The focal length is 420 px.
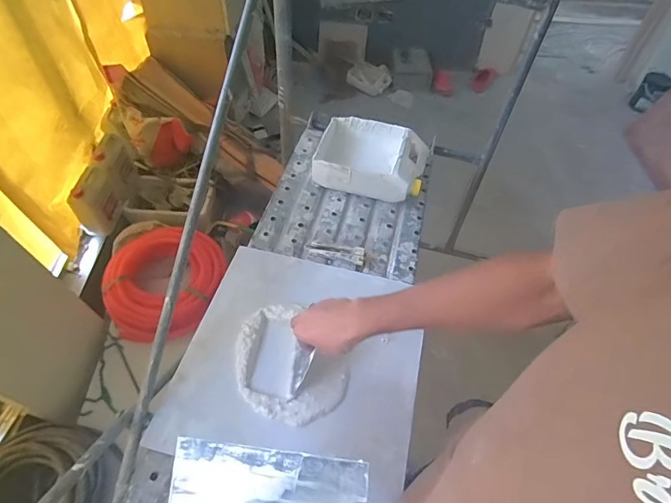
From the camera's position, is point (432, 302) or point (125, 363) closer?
point (432, 302)

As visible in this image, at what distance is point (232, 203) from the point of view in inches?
75.15

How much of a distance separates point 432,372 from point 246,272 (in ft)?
3.406

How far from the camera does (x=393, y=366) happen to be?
72.7cm

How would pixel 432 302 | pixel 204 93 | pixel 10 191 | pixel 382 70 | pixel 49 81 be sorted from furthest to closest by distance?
pixel 382 70
pixel 204 93
pixel 49 81
pixel 10 191
pixel 432 302

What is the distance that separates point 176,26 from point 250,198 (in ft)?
2.571

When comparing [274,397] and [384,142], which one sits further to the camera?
[384,142]

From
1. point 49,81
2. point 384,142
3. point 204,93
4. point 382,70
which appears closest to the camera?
point 384,142

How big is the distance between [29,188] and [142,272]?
1.401ft

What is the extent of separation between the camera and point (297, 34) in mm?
2381

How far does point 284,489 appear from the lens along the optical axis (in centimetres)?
48.4

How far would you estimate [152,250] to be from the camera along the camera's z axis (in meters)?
1.467

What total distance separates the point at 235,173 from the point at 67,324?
33.80 inches

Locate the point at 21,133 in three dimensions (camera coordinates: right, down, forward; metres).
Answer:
(-0.984, -0.371, 1.306)

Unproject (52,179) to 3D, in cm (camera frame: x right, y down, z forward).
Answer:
(-97.5, -24.8, 143.3)

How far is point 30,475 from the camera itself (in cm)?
109.7

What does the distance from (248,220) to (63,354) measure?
0.864 meters

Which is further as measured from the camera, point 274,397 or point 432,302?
point 274,397

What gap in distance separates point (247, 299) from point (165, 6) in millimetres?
1525

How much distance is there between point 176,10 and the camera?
1.734 meters

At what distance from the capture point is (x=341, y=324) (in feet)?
1.872

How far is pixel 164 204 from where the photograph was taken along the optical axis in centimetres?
177.7

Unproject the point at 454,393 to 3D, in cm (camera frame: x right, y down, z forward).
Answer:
(45.8, 54.4, 159.9)
